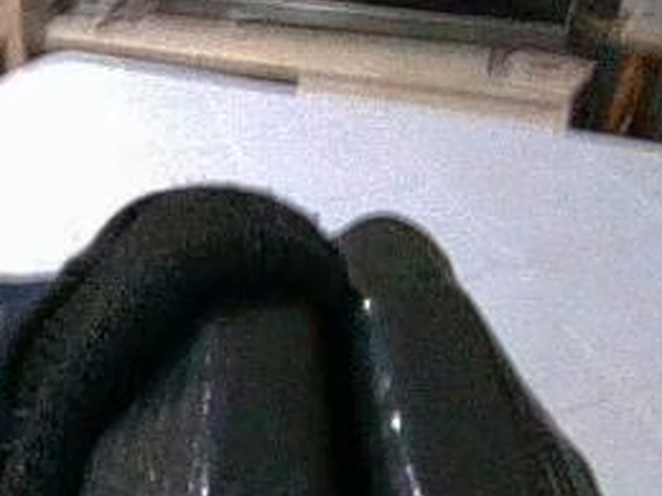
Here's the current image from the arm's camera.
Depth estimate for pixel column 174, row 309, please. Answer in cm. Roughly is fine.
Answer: The depth is 7 centimeters.
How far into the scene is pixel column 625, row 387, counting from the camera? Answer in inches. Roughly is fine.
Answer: About 19 inches from the camera.
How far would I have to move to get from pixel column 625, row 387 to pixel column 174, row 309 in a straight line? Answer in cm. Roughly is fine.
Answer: Estimated: 43 centimeters.
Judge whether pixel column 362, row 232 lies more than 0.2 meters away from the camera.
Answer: No.
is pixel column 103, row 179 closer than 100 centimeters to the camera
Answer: Yes.
